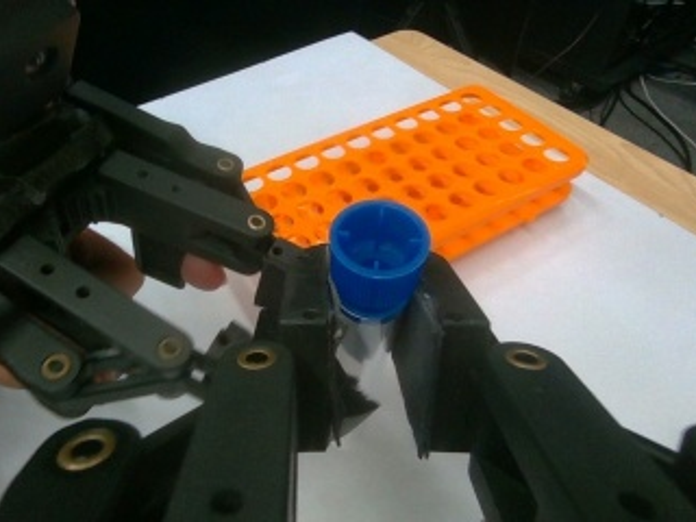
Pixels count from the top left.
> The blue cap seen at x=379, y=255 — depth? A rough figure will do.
About 72 mm from the camera.
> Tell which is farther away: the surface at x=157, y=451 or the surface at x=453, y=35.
The surface at x=453, y=35 is the farther one.
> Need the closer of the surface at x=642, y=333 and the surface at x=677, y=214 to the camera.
It's the surface at x=642, y=333.
